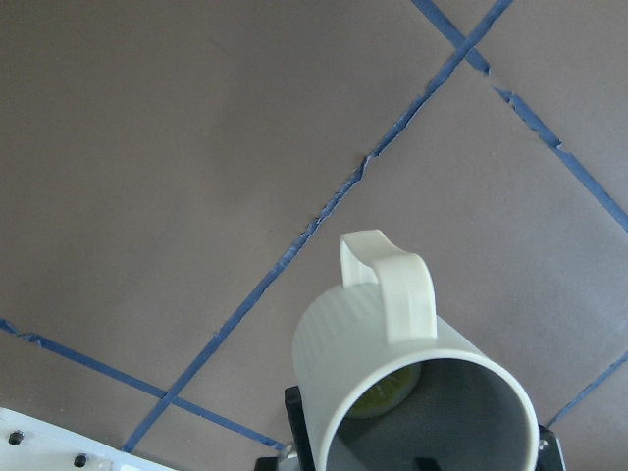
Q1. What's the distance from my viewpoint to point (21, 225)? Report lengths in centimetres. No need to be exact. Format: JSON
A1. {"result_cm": 34}

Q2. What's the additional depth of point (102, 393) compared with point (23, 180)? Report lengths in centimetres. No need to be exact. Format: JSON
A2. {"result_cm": 8}

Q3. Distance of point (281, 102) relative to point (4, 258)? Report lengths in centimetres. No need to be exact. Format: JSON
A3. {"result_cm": 24}

